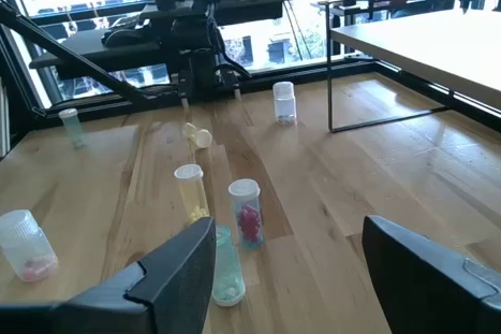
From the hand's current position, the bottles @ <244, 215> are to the left.
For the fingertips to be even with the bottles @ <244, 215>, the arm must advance 18.0 centimeters.
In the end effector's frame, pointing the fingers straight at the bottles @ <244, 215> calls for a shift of 2.7 centimeters to the left and 9.0 centimeters down.
